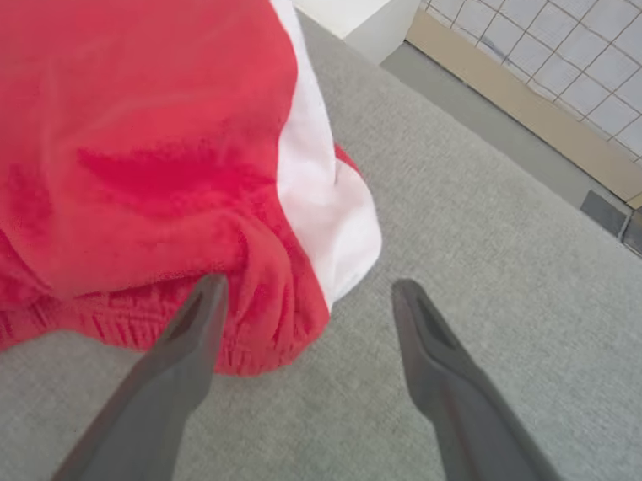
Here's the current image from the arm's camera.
Between the point near (119, 321) and the point at (154, 424), what's the distance in m? Just the number.
0.062
What is the Euclidean distance between the point at (315, 329) and the point at (270, 109) in m? Just the number.
0.065
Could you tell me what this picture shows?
A soft red piece of fabric with a white stripe lies folded on a grey surface, with two dark, blurry gripper fingers in front and part of a white tiled area in the top corner.
Could you estimate how far the point at (171, 191) is from the camera in m? Just the number.
0.118
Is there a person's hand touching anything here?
No, there isn't a hand in view.
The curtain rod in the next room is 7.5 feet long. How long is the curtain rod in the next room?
7.5 feet
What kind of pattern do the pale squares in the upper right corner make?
A grid of tiles
